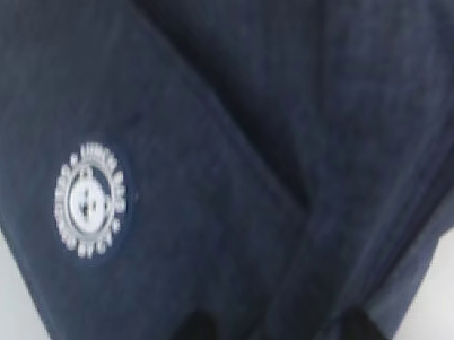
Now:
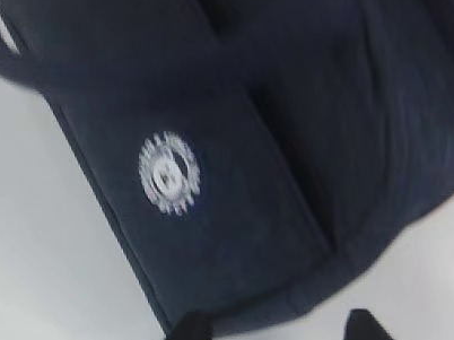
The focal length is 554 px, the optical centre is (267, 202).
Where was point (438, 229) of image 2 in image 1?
out of view
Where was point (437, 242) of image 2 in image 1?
out of view
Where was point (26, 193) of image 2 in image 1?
out of view
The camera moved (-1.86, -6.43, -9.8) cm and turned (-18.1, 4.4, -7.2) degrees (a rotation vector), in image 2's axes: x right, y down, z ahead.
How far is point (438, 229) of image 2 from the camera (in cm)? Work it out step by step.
Match in image 1: out of view, so can't triangulate
Estimated depth ≈ 38.5 cm
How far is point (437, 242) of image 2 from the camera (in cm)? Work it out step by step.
Match in image 1: out of view, so can't triangulate
Estimated depth ≈ 38.3 cm
